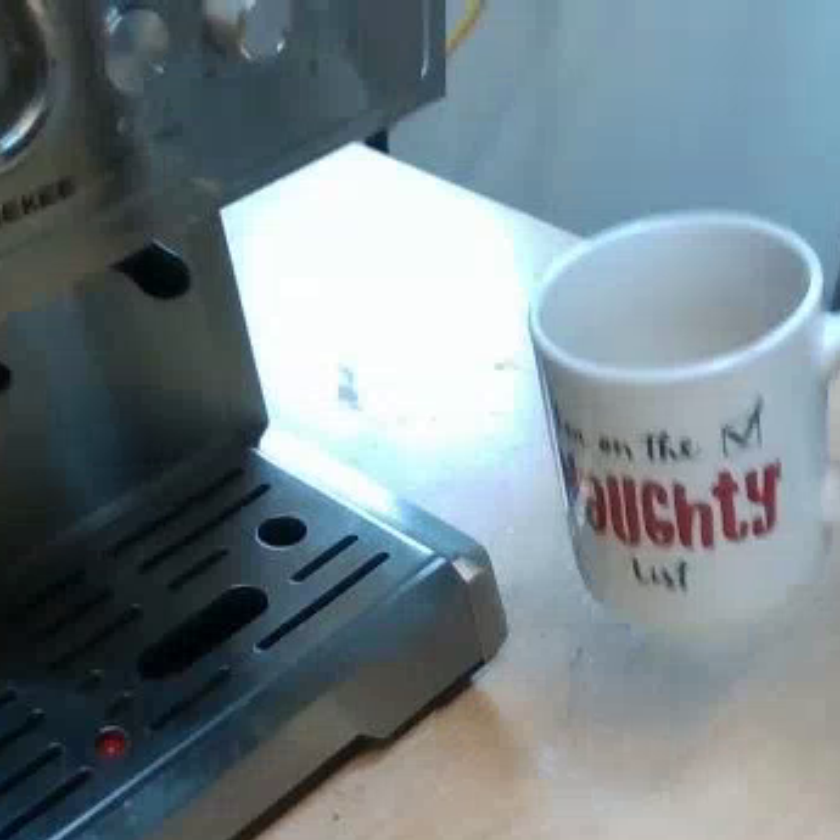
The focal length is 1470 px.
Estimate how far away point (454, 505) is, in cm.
65.1
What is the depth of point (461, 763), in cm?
54.2
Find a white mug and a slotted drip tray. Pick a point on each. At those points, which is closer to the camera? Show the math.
White mug: at (685, 339), depth ≈ 45.3 cm
Slotted drip tray: at (166, 639), depth ≈ 51.1 cm
Comparison: 45.3 < 51.1
Closer: white mug
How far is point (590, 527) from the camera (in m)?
0.435
